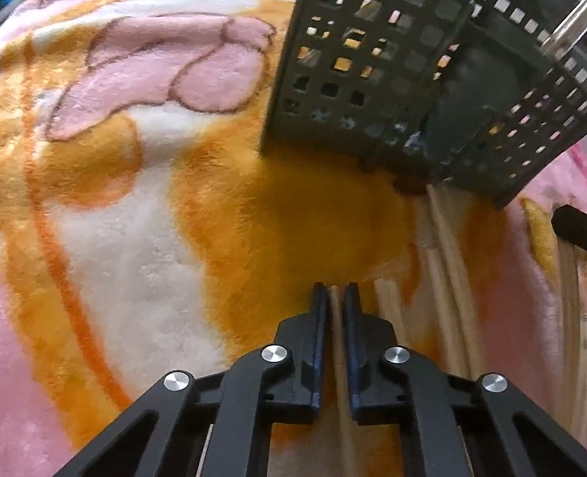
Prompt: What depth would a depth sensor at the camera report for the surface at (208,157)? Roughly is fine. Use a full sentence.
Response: The camera's distance to the surface at (208,157) comes out to 0.15 m.

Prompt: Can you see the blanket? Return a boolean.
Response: true

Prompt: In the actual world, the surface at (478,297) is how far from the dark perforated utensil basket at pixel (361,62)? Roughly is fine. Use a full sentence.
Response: distance from the surface at (478,297) to the dark perforated utensil basket at pixel (361,62) is roughly 0.13 m

